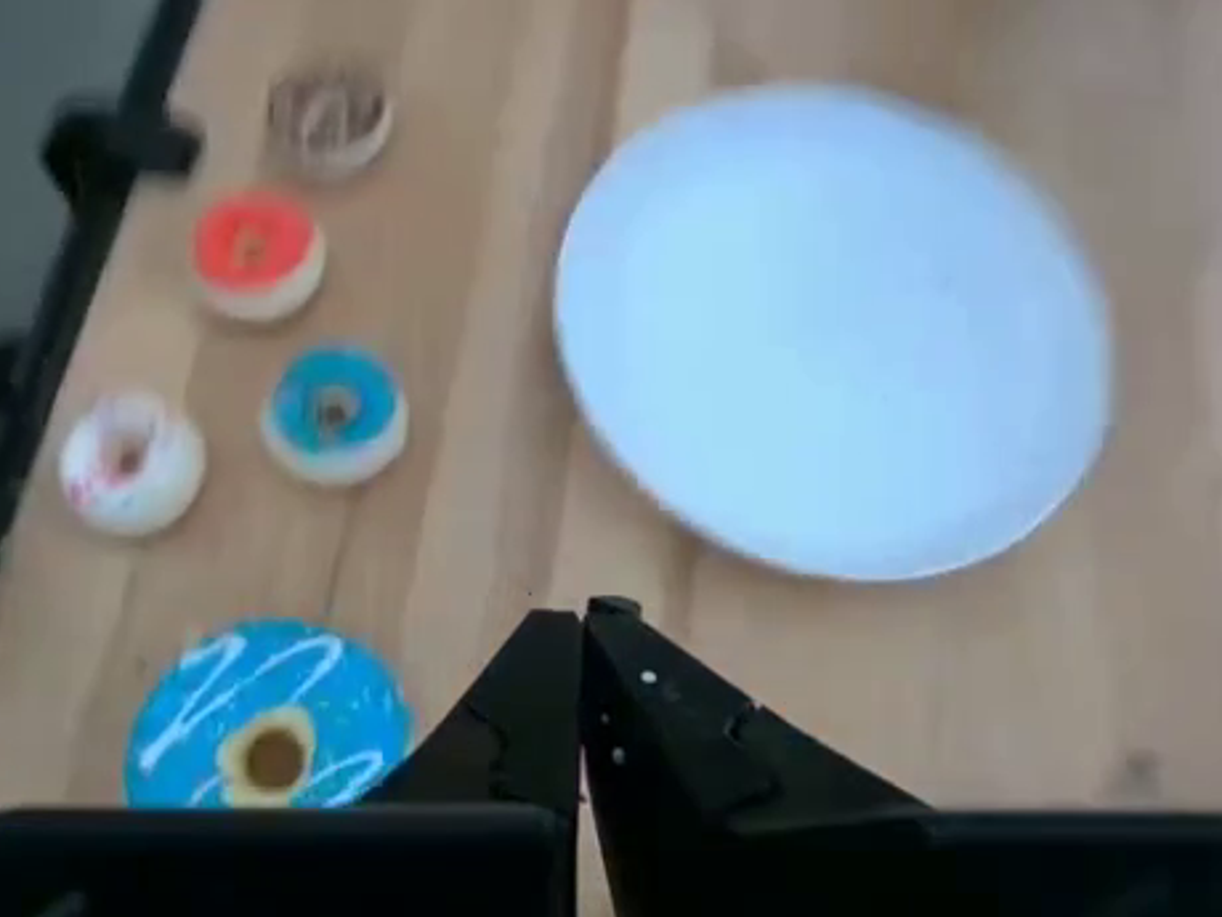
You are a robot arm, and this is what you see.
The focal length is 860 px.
1. 400 mm of clearance, enough for the white plate at (835, 362)? (Y/N)
Y.
2. Kindly provide the distance between the blue-sprinkled donut at (272, 748) and the white plate at (835, 362). Use a full sentence.
The direct distance between the blue-sprinkled donut at (272, 748) and the white plate at (835, 362) works out to 225 mm.
